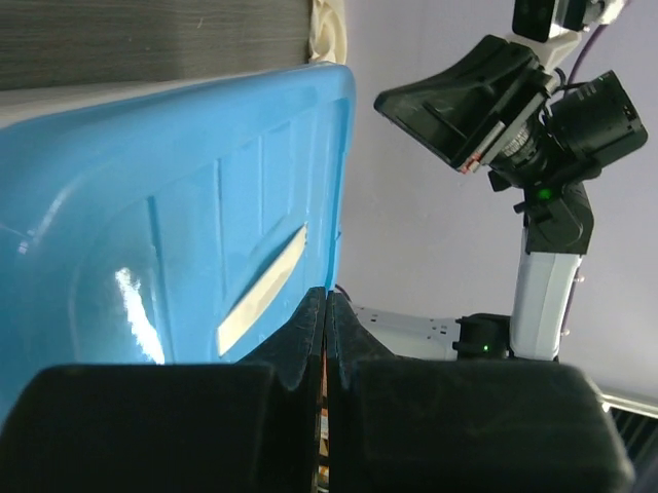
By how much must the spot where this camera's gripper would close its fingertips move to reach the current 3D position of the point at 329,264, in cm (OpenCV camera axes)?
(0.3, 0.0, 26.2)

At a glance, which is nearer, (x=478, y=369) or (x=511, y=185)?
(x=478, y=369)

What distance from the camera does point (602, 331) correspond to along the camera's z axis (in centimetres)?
86.5

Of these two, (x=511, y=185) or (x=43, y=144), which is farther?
(x=511, y=185)

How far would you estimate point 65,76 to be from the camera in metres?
0.294

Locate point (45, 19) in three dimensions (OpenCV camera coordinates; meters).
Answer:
(-0.194, -0.157, 0.273)

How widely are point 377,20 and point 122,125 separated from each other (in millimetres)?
730

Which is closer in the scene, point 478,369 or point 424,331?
point 478,369

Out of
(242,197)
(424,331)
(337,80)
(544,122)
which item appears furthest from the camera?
(424,331)

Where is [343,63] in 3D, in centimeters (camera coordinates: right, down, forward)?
(2.8, -35.4, 76.7)

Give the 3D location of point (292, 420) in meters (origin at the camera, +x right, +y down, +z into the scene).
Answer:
(-0.005, 0.021, 0.049)

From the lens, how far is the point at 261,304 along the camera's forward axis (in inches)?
10.32

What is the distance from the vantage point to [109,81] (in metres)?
0.331

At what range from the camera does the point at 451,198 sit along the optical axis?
0.832m

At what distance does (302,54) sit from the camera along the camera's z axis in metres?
0.695

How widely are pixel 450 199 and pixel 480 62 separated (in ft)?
1.768

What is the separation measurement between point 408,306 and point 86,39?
83.5 cm

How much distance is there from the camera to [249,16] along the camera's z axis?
512 mm

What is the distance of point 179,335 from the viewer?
0.571ft

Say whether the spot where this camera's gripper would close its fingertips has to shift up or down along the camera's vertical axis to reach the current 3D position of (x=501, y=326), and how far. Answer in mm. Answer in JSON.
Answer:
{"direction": "down", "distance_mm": 93}

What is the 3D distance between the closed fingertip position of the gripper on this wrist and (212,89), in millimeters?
90

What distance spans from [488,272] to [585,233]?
1.656 feet

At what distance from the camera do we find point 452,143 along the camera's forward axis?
327mm

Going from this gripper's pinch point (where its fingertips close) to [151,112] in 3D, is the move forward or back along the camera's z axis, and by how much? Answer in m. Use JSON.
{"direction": "back", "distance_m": 0.024}

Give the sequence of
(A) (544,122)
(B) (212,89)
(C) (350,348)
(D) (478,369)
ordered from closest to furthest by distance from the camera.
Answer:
(D) (478,369) → (C) (350,348) → (B) (212,89) → (A) (544,122)

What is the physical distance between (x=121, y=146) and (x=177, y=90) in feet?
0.138

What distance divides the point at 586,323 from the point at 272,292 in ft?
2.796
